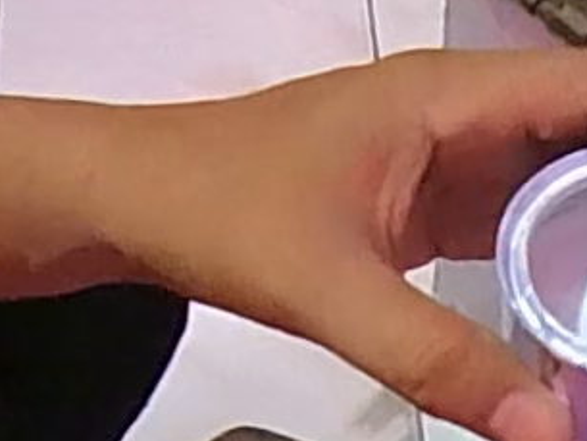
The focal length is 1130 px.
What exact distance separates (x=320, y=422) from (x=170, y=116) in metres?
0.469

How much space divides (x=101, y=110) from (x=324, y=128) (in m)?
0.071

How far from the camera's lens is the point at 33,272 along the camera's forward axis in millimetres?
319

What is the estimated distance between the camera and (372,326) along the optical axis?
0.236 metres

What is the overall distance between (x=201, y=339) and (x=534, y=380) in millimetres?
535

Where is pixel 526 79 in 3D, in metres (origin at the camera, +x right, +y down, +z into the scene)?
(0.052, -0.031, 0.249)

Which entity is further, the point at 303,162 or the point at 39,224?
the point at 39,224

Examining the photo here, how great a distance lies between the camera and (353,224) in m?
0.250

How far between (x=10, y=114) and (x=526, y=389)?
16.5 centimetres

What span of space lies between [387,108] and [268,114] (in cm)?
3.1

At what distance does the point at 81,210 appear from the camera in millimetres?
283

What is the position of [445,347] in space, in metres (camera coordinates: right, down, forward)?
(0.031, 0.026, 0.228)

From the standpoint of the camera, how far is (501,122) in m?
0.252

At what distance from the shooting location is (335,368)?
729mm

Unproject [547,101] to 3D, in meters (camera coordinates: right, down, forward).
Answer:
(0.056, -0.026, 0.248)

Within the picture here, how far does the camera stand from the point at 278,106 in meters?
0.270

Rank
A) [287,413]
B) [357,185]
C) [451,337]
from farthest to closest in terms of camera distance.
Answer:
[287,413]
[357,185]
[451,337]

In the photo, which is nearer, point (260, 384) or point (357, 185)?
point (357, 185)

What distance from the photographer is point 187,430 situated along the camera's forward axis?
741 mm

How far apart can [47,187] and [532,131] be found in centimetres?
12.3

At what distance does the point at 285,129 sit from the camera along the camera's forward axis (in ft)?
0.873

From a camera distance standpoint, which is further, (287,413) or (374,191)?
(287,413)

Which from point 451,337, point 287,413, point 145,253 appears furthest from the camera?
point 287,413
